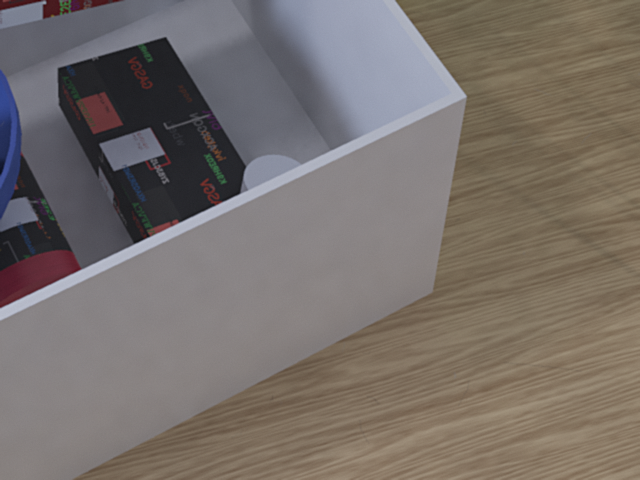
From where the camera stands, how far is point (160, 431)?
70.9cm

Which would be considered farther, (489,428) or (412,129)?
(489,428)

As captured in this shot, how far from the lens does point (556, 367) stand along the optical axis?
729 millimetres

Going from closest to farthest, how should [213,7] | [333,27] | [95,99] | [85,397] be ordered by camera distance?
[85,397] → [333,27] → [95,99] → [213,7]

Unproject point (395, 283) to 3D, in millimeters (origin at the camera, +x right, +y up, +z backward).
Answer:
(46, -27, -710)

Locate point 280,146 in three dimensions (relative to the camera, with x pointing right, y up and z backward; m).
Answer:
(-0.027, 0.065, -0.805)

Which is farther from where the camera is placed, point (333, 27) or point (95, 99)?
point (95, 99)

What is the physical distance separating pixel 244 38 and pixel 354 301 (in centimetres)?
25.0

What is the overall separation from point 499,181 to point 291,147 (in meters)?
0.145

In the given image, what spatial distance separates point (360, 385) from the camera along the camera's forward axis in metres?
0.725

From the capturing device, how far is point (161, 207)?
72.6 cm

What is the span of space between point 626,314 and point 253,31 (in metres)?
0.333

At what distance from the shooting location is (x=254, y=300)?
62.5 cm

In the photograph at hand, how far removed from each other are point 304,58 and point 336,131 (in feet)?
0.172

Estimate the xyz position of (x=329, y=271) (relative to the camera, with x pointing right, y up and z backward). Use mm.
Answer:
(5, -18, -645)

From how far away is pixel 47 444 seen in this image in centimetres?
63.9

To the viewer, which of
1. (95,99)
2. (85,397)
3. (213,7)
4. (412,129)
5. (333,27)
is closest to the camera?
(412,129)

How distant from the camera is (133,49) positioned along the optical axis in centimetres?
79.3

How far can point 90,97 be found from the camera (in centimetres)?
76.4

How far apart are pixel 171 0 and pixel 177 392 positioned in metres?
0.325

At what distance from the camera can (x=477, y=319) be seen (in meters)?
0.746

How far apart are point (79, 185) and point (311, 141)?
16.2cm

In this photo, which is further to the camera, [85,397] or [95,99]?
[95,99]
